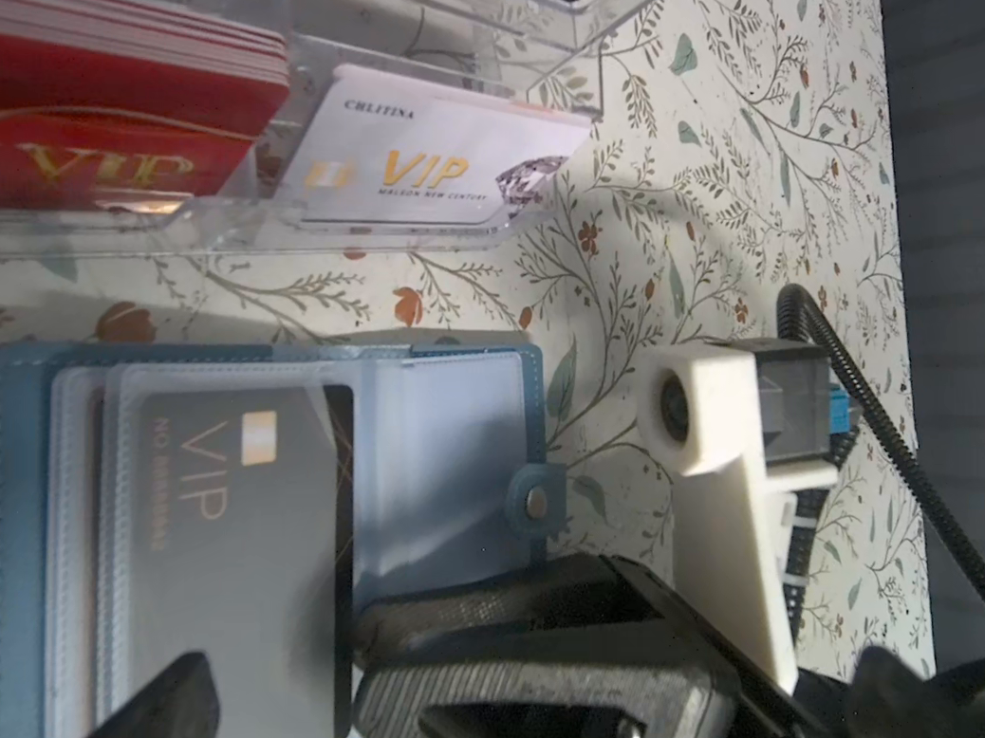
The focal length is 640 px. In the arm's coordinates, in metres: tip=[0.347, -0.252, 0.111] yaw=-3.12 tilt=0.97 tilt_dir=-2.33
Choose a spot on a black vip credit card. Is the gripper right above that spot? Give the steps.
Black vip credit card: at (249, 538)
Spot straight below the gripper: (266, 593)
Error right in the image ~ -0.006 m
Error up in the image ~ 0.013 m
Image right, in the arm's axes = (cos(yaw), sin(yaw)) = (cos(-3.12), sin(-3.12)) = (-1.000, -0.022)
Image up, in the arm's axes = (-sin(yaw), cos(yaw)) = (0.022, -1.000)
Move = error right * image right + error up * image up = -0.006 * (-1.000, -0.022) + 0.013 * (0.022, -1.000) = (0.006, -0.013) m
Goal = tip + move = (0.347, -0.252) + (0.006, -0.013) = (0.353, -0.265) m
Length of the move = sqrt(0.006**2 + (-0.013)**2) = 0.014 m
Lined up (within 0.02 m)? 0.014 < 0.02, so yes
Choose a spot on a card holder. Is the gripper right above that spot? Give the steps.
Card holder: at (12, 538)
Spot straight below the gripper: (266, 593)
Error right in the image ~ -0.050 m
Error up in the image ~ 0.017 m
Image right, in the arm's axes = (cos(yaw), sin(yaw)) = (cos(-3.12), sin(-3.12)) = (-1.000, -0.022)
Image up, in the arm's axes = (-sin(yaw), cos(yaw)) = (0.022, -1.000)
Move = error right * image right + error up * image up = -0.050 * (-1.000, -0.022) + 0.017 * (0.022, -1.000) = (0.050, -0.016) m
Goal = tip + move = (0.347, -0.252) + (0.050, -0.016) = (0.397, -0.268) m
Length of the move = sqrt(0.050**2 + (-0.016)**2) = 0.052 m
Lined up (within 0.02 m)? 0.052 >= 0.02, so no
